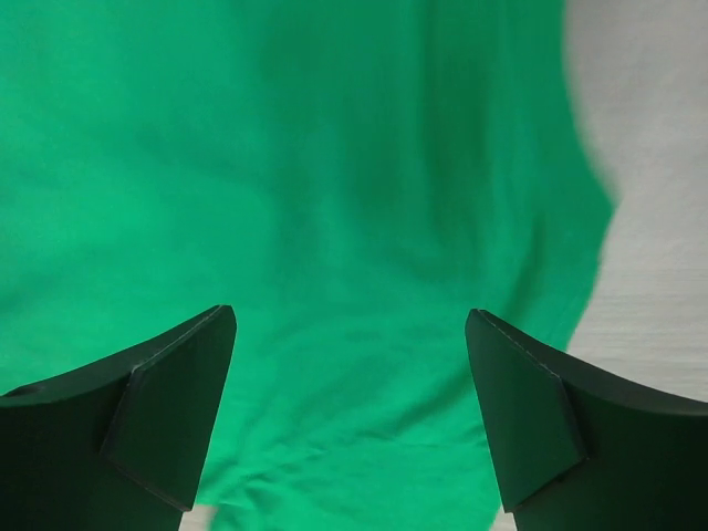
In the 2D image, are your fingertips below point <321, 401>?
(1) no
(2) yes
1

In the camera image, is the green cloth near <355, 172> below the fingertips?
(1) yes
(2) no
2

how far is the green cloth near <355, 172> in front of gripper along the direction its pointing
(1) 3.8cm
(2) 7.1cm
2

